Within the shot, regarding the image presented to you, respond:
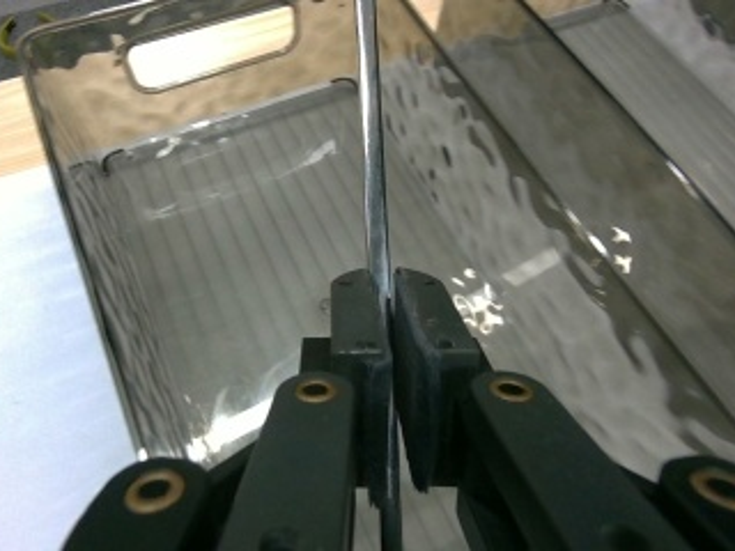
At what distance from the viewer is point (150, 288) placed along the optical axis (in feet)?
0.737

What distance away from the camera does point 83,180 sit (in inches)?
7.77

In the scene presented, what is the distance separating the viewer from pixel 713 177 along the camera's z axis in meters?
0.282

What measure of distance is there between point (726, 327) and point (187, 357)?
0.691 ft

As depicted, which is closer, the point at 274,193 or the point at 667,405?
the point at 667,405

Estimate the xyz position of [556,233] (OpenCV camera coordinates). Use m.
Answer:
(0.067, -0.015, 0.179)

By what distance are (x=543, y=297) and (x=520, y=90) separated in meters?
0.105

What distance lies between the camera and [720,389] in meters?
0.199

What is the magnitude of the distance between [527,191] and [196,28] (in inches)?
6.38

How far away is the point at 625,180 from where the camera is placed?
8.01 inches

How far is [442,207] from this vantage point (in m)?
0.251

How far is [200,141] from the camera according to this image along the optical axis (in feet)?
0.864

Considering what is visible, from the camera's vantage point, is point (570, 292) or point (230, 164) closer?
point (570, 292)

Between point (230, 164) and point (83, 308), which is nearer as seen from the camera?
point (83, 308)

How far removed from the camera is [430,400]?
7.7 cm

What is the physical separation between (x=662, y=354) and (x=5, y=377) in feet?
0.815

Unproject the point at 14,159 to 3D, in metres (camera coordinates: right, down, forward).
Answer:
(-0.199, -0.065, 0.269)

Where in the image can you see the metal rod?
(370, 138)
